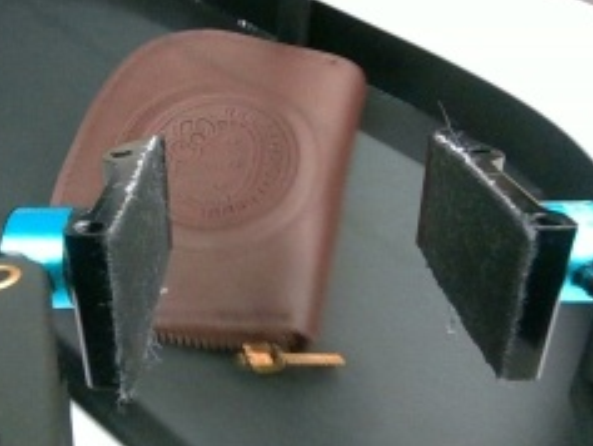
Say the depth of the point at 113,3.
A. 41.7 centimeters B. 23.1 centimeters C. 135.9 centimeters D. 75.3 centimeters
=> B
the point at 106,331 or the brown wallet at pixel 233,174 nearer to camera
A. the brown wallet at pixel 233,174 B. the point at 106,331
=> B
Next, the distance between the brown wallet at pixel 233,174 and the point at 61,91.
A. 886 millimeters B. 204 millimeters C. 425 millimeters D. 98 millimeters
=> D
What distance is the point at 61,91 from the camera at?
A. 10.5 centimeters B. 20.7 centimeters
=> B
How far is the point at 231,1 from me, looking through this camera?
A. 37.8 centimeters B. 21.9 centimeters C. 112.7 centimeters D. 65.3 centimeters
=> B
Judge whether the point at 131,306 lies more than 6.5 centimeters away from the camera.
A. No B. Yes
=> B
